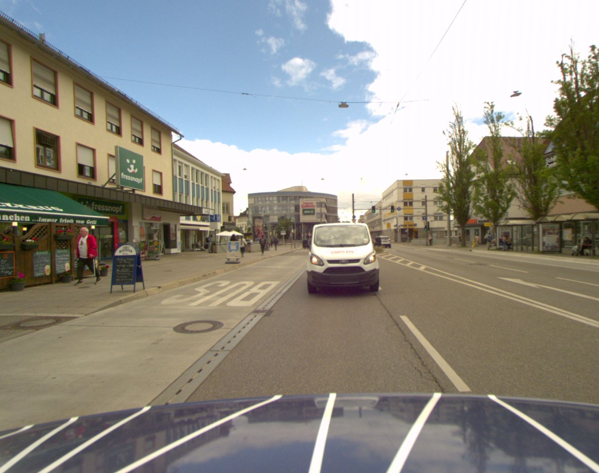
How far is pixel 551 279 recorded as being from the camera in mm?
9575

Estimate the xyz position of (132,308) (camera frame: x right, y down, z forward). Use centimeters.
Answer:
(-384, 169, 774)

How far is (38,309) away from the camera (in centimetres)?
760

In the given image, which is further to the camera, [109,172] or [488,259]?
[109,172]

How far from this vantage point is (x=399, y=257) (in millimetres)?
20638

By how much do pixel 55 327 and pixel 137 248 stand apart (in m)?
14.0

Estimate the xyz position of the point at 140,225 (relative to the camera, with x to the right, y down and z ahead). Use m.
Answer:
(-9.97, -0.67, 21.19)

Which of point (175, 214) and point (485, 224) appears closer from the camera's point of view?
point (175, 214)

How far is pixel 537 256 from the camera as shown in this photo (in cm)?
1873

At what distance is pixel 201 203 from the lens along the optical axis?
36.9 m

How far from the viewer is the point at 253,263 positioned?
18.6 m

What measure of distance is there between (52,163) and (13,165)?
6.77 ft

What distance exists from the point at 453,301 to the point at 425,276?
4.34 meters

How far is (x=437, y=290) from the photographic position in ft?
28.1

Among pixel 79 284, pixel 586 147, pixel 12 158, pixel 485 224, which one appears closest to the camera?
pixel 79 284

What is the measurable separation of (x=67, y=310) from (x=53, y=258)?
403cm

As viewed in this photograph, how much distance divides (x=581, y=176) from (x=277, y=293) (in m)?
18.3

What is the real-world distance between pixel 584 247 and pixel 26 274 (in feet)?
88.8

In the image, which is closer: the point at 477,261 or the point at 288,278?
the point at 288,278

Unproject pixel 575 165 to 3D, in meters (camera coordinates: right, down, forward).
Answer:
(15.66, -4.02, 15.85)

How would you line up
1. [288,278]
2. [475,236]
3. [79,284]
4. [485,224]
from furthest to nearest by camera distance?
1. [475,236]
2. [485,224]
3. [288,278]
4. [79,284]

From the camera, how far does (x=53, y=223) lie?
10.6 m

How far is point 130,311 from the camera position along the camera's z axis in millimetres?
7462
